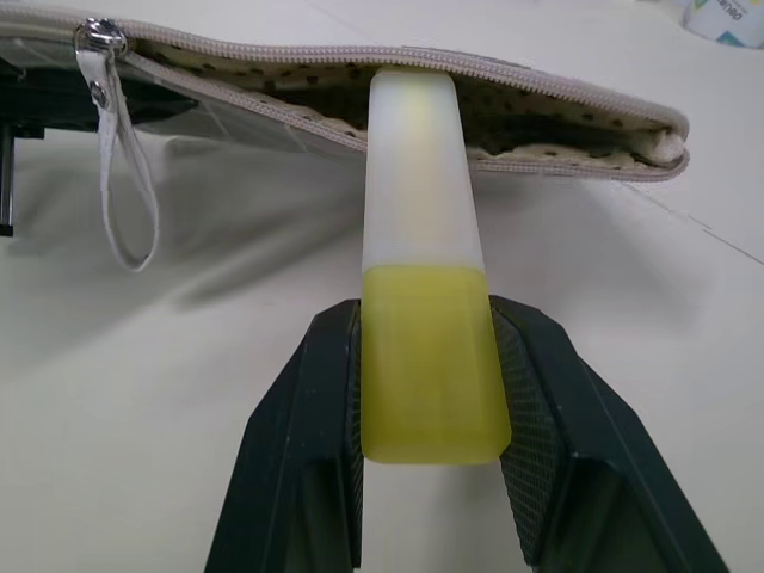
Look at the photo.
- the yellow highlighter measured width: 0.9 inches
